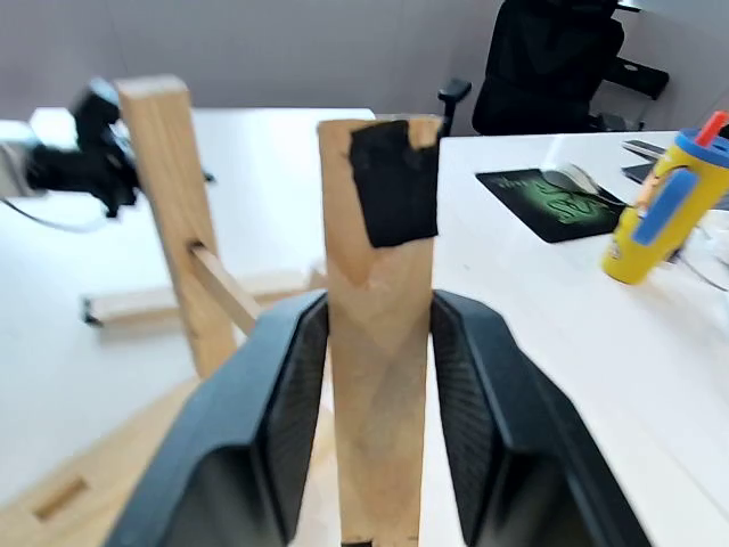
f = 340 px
<question>i need the depth for point (476, 223)</question>
<answer>I'd estimate 24.0 in.</answer>
<question>farther from camera: point (548, 173) or point (223, 525)?</question>
<answer>I'd go with point (548, 173).</answer>
<question>What's the distance from my viewpoint to point (287, 517)?</question>
<answer>2.6 in from the camera.</answer>
